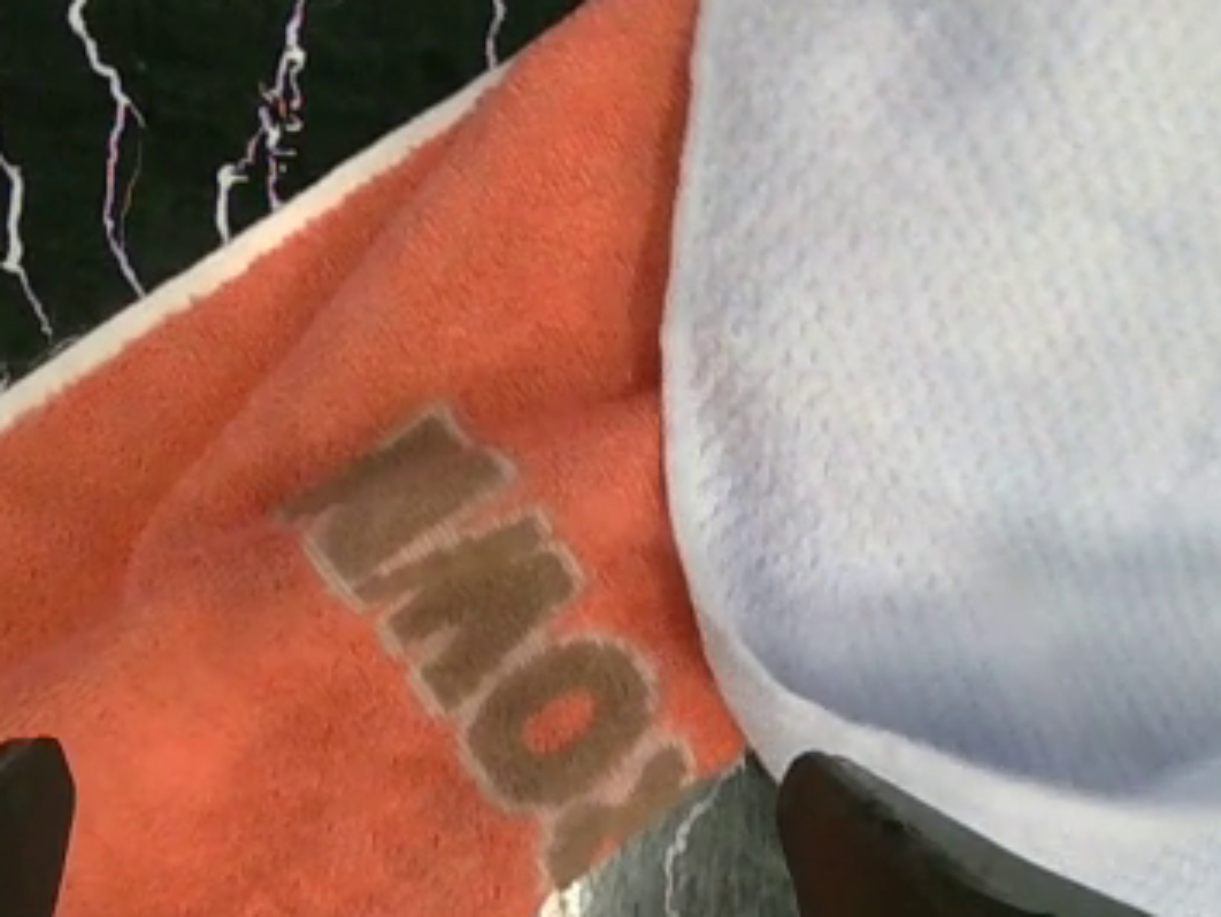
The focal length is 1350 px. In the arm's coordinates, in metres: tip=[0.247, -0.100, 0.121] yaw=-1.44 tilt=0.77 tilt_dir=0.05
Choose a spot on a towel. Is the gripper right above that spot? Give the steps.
Towel: pixel (312, 546)
Where the gripper would land: (390, 664)
Gap right in the image ≈ -0.013 m
Gap up in the image ≈ 0.021 m
Image right, in the arm's axes = (cos(yaw), sin(yaw)) = (cos(-1.44), sin(-1.44)) = (0.130, -0.991)
Image up, in the arm's axes = (-sin(yaw), cos(yaw)) = (0.991, 0.130)
Move = gap right · image right + gap up · image up = -0.013 · (0.130, -0.991) + 0.021 · (0.991, 0.130) = (0.019, 0.016) m
Target = tip + move = (0.247, -0.100) + (0.019, 0.016) = (0.266, -0.084) m
Distance to move = √(0.019² + 0.016²) = 0.025 m
Lined up (within 0.02 m)? 0.025 ≥ 0.02, so no
